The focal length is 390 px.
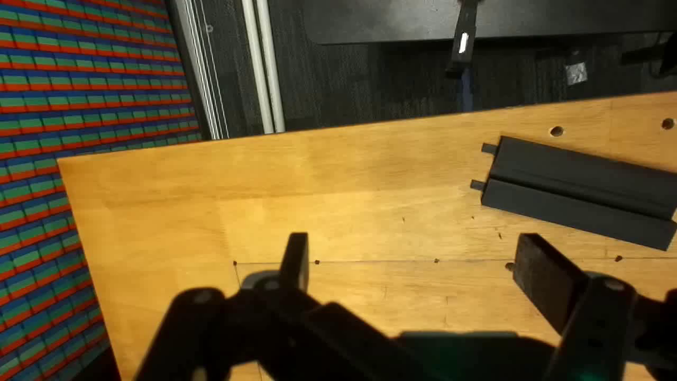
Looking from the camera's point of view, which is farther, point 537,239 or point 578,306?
point 537,239

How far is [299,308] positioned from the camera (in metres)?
0.100

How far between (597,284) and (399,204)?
0.895ft

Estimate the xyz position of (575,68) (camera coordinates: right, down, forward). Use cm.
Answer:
(65.8, -34.8, 108.7)

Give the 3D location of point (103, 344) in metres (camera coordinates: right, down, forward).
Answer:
(-0.526, 0.337, 0.863)

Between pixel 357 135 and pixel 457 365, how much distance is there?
0.313 meters

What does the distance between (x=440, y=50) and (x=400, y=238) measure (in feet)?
3.098

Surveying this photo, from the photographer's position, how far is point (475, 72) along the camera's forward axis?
3.802 ft

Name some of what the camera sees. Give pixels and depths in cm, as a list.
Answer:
- single black block [579,190]: 34.1 cm

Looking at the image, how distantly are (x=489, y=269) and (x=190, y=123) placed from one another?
3.804 feet

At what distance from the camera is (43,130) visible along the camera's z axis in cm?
80.0

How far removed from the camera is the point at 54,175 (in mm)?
811

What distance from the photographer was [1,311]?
2.242 feet

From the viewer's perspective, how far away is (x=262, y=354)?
115mm

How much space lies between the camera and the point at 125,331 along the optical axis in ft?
1.762

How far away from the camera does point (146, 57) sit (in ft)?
3.712

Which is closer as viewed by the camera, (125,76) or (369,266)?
(369,266)

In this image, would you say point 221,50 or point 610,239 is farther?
point 221,50
